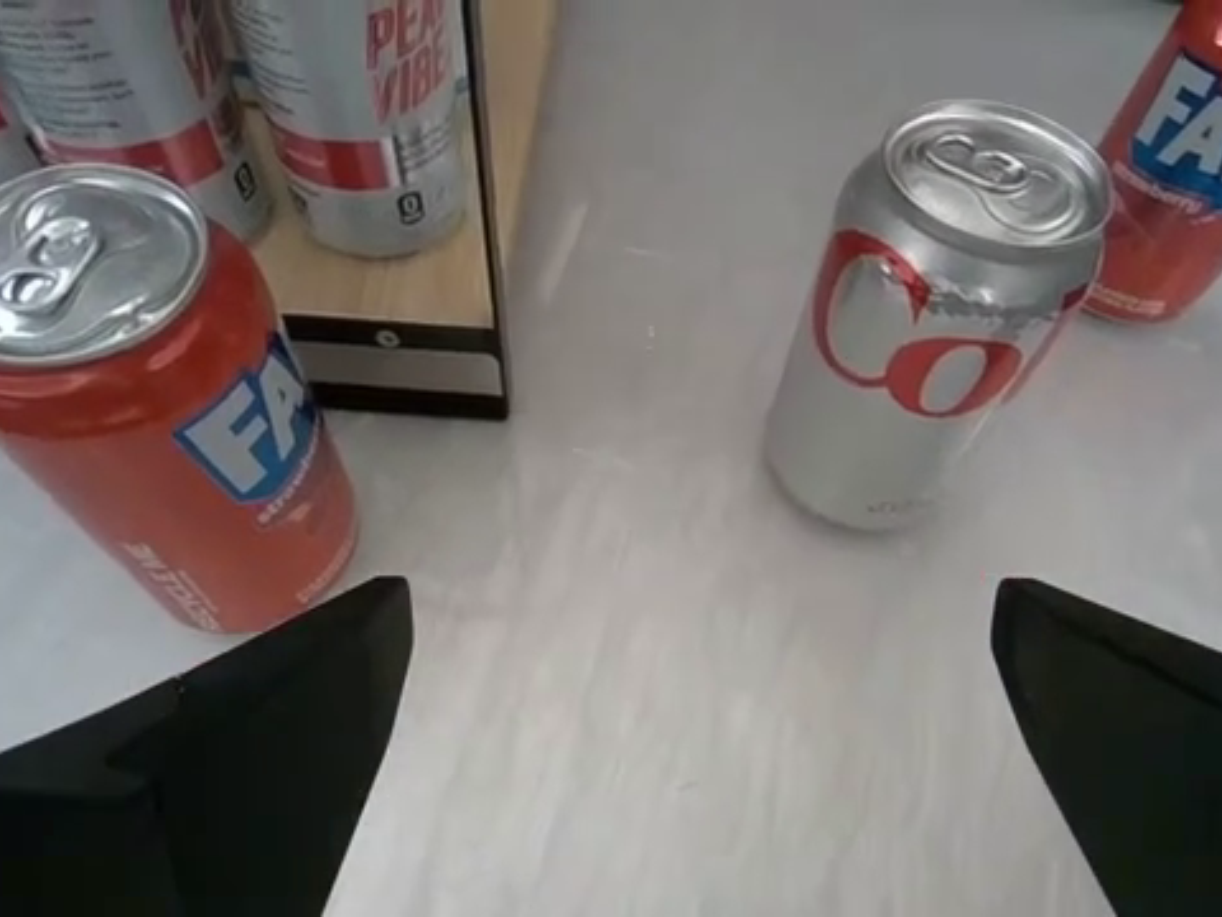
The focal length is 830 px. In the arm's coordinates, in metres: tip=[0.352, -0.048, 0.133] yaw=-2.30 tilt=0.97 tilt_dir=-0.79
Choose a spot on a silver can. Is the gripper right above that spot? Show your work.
Silver can: pixel (935, 322)
Where the gripper would land: (615, 837)
Error right in the picture ≈ 0.067 m
Error up in the picture ≈ 0.092 m
Picture right, in the arm's axes = (cos(yaw), sin(yaw)) = (cos(-2.30), sin(-2.30)) = (-0.666, -0.746)
Picture up, in the arm's axes = (-sin(yaw), cos(yaw)) = (0.746, -0.666)
Move = error right · picture right + error up · picture up = 0.067 · (-0.666, -0.746) + 0.092 · (0.746, -0.666) = (0.024, -0.111) m
Target = tip + move = (0.352, -0.048) + (0.024, -0.111) = (0.376, -0.159) m
Distance to move = √(0.024² + (-0.111)²) = 0.114 m
Lined up (within 0.02 m)? 0.114 ≥ 0.02, so no
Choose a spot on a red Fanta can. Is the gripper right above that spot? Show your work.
Red Fanta can: pixel (133, 383)
Where the gripper would land: (615, 837)
Error right in the picture ≈ -0.100 m
Error up in the picture ≈ 0.055 m
Picture right, in the arm's axes = (cos(yaw), sin(yaw)) = (cos(-2.30), sin(-2.30)) = (-0.666, -0.746)
Picture up, in the arm's axes = (-sin(yaw), cos(yaw)) = (0.746, -0.666)
Move = error right · picture right + error up · picture up = -0.100 · (-0.666, -0.746) + 0.055 · (0.746, -0.666) = (0.108, 0.038) m
Target = tip + move = (0.352, -0.048) + (0.108, 0.038) = (0.460, -0.010) m
Distance to move = √(0.108² + 0.038²) = 0.114 m
Lined up (within 0.02 m)? 0.114 ≥ 0.02, so no
